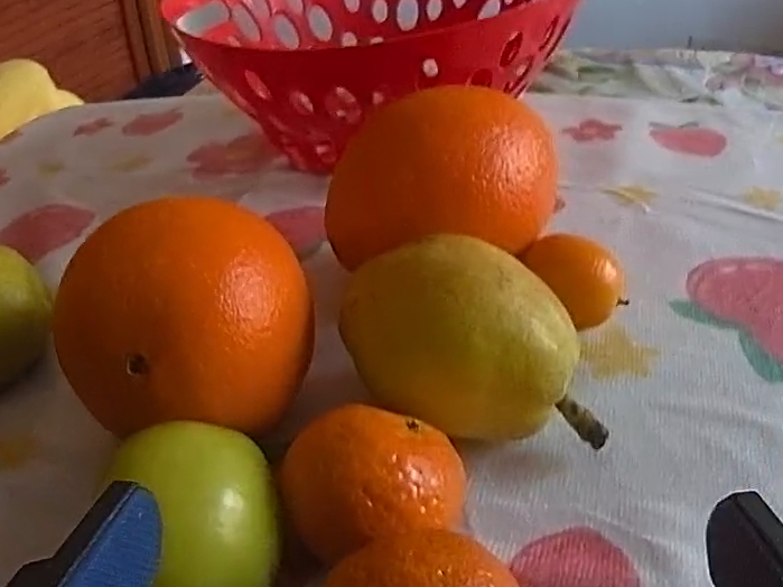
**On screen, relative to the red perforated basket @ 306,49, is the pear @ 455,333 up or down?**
down

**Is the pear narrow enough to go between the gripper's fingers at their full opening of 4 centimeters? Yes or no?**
no

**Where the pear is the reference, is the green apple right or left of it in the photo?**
left

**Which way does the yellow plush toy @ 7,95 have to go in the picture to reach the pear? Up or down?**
down

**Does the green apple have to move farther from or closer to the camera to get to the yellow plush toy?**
farther

